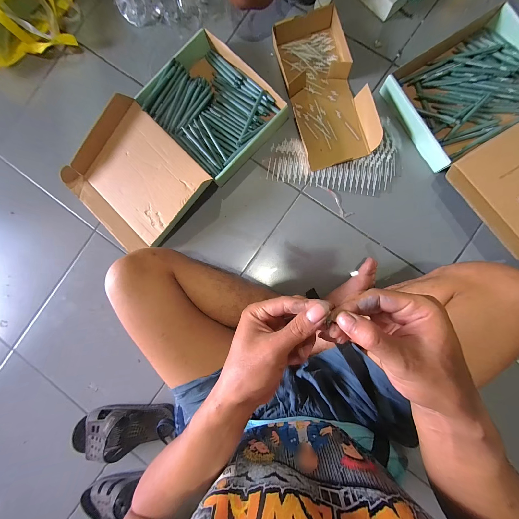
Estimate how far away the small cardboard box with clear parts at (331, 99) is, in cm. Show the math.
Opposite edges: (304, 14), (350, 160)
Actual size ~ 38.6 cm
Size in pixels = sqrt((350 - 304)**2 + (160 - 14)**2) = 153 px
Focal length ~ 220 px
Depth = focal length * actual size / size in pixels = 220 * 38.6 / 153 = 55.5 cm
